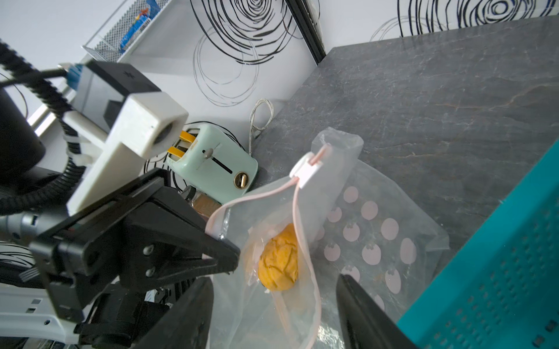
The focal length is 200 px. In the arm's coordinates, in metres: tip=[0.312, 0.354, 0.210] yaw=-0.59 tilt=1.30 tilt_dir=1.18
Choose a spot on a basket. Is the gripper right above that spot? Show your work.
Basket: at (490, 302)
Going straight down, the gripper lands at: (379, 336)
Error right in the picture ≈ 0.092 m
Error up in the picture ≈ 0.006 m
Picture right, in the arm's axes = (cos(yaw), sin(yaw)) = (cos(-0.59), sin(-0.59)) = (0.831, -0.556)
Picture up, in the arm's axes = (-sin(yaw), cos(yaw)) = (0.556, 0.831)
Move = error right × picture right + error up × picture up = 0.092 × (0.831, -0.556) + 0.006 × (0.556, 0.831) = (0.080, -0.046) m
Target = tip + move = (0.312, 0.354) + (0.080, -0.046) = (0.392, 0.308) m
Length of the move = √(0.080² + (-0.046)²) = 0.092 m
Lined up (within 0.02 m)? 0.092 ≥ 0.02, so no
